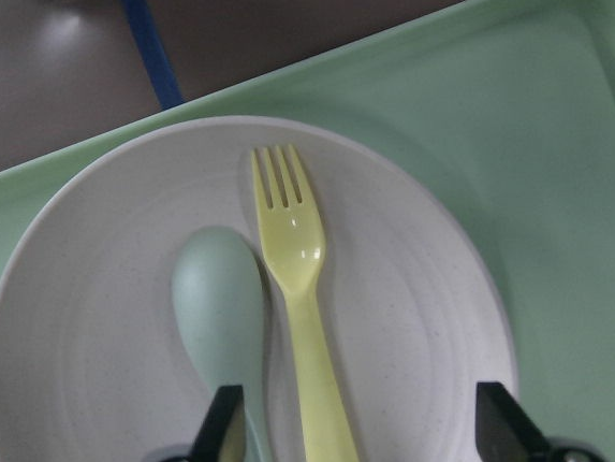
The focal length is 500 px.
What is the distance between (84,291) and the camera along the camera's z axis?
0.679 ft

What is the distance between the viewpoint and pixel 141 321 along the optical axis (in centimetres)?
21.1

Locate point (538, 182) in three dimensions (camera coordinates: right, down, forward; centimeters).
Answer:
(9.4, -2.0, 20.1)

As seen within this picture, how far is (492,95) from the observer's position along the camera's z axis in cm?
20.2

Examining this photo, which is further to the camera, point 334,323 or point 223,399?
point 334,323

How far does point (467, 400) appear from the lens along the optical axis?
19.3 cm

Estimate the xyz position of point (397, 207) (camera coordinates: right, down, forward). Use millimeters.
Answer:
(35, -9, 193)

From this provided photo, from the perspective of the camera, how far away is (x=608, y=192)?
0.198 metres

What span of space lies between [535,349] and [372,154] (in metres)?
0.106

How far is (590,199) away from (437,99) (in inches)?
2.92

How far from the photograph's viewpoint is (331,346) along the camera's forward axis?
0.206 m

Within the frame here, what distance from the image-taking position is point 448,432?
0.645 feet

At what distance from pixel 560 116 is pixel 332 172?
96mm

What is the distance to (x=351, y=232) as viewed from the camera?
202 mm

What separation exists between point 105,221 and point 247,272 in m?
0.060

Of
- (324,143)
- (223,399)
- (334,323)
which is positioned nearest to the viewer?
(223,399)

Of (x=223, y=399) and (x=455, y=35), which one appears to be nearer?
(x=223, y=399)

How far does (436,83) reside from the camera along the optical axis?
0.667ft

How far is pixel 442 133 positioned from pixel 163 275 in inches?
5.11

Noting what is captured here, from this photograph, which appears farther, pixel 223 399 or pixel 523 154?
pixel 523 154

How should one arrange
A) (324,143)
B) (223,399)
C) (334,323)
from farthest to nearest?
(334,323) > (324,143) > (223,399)

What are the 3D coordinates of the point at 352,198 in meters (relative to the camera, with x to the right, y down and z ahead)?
(0.018, -0.013, 0.199)

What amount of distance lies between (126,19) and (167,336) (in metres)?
0.136
